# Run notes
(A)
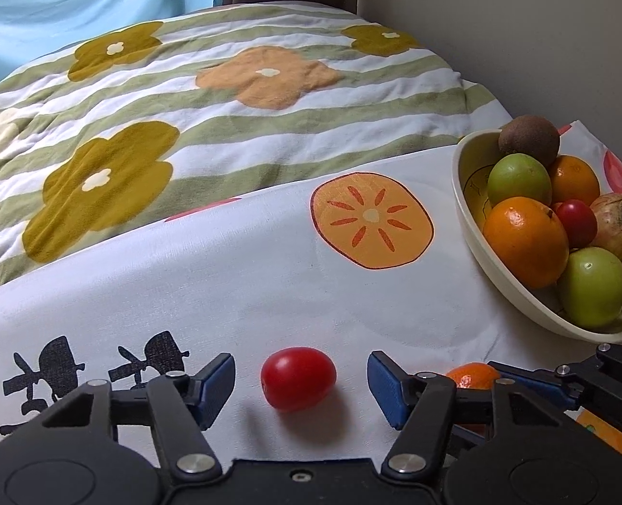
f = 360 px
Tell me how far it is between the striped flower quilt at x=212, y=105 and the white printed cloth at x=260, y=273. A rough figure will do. 50 cm
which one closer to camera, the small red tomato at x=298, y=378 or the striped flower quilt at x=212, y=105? the small red tomato
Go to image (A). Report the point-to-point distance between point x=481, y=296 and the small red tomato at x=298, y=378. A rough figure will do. 13 cm
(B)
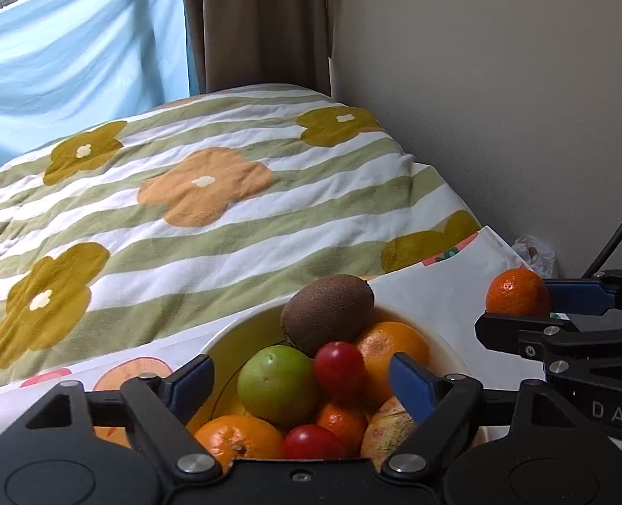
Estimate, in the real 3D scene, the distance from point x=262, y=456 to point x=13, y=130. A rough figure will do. 153 cm
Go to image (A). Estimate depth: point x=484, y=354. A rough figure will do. 19 cm
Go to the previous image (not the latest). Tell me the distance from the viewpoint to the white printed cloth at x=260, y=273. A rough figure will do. 21 cm
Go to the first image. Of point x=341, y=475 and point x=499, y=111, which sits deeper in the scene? point x=499, y=111
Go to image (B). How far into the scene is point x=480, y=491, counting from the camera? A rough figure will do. 5 cm
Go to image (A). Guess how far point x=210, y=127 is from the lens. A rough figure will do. 55 cm
